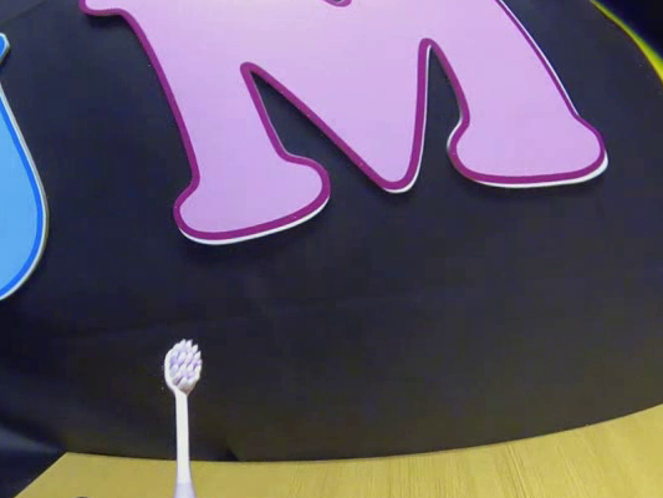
**Question:** Give me the range from the camera to pixel (383,116).
**Answer:** Looks like 11.2in.

**Question:** nearer the camera? pixel (18,152) or pixel (82,395)
**Answer:** That would be pixel (18,152).

**Question:** Which object has the greater depth, pixel (509,381) or pixel (361,194)?
**Answer:** Pixel (509,381) sits farther back.

**Question:** I need the depth offset of pixel (473,477) relative to pixel (375,90), please.
**Answer:** 3.1in.

**Question:** How far apart, point to point, are pixel (473,477) and pixel (375,90)?
**Answer:** About 16.4in apart.

**Question:** How far from pixel (82,395) is pixel (383,116)?
**Answer:** The distance is about 18.2in.

